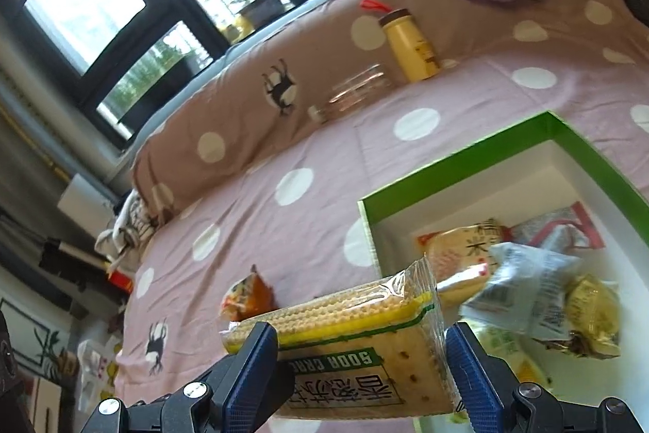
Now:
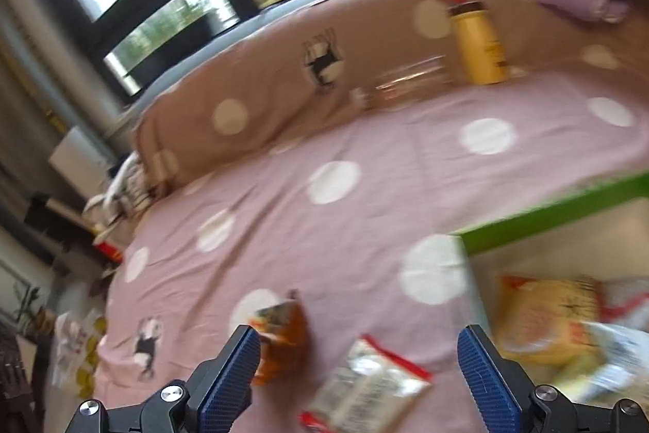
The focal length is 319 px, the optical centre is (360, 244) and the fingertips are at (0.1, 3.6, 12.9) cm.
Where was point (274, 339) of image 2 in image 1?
[242, 307]
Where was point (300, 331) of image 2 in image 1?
[263, 299]
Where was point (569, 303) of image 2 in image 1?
[476, 243]
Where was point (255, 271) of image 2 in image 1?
[237, 267]
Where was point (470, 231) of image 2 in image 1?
[370, 196]
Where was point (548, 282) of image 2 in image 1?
[453, 230]
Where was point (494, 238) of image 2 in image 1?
[395, 201]
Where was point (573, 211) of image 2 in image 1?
[469, 165]
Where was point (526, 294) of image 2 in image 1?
[432, 244]
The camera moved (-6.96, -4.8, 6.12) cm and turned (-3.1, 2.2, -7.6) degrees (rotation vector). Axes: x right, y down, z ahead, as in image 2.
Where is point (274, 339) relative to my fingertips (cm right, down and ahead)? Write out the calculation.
Match in image 1: (242, 307)
Lens distortion: small
Without the rotation = (242, 307) rotated by (3.1, -2.2, 7.6) degrees = (223, 273)
Shift in y = 273 - 339 = -66 px
Pixels from centre = 273 - 244 = 29 px
Depth = (focal length * move down - pixels from centre * move ahead) / shift = (319 * (-4.8) - 29 * 6.12) / (-66) = (-1531.2 - 177.48) / (-66) = -1708.68 / (-66) = 25.9 cm
Right of the camera ~ -7.4 cm
Down from the camera ~ 8.1 cm
From the fingertips = (right, down, depth) - fingertips = (-7.4, 8.1, 25.9) - (0.1, 3.6, 12.9) = (-7.5, 4.5, 13.0) cm
Between the fingers? no
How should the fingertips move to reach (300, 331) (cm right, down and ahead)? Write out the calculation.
Match in image 1: (263, 299)
Lens distortion: small
Without the rotation = (263, 299) rotated by (3.1, -2.2, 7.6) degrees = (245, 268)
Shift in y = 268 - 331 = -63 px
Pixels from centre = 268 - 244 = 24 px
Depth = (focal length * move down - pixels from centre * move ahead) / shift = (319 * (-4.8) - 24 * 6.12) / (-63) = (-1531.2 - 146.88) / (-63) = -1678.08 / (-63) = 26.6 cm
Right of the camera ~ -5.2 cm
Down from the camera ~ 7.5 cm
From the fingertips = (right, down, depth) - fingertips = (-5.2, 7.5, 26.6) - (0.1, 3.6, 12.9) = (-5.3, 3.9, 13.7) cm
Between the fingers? no
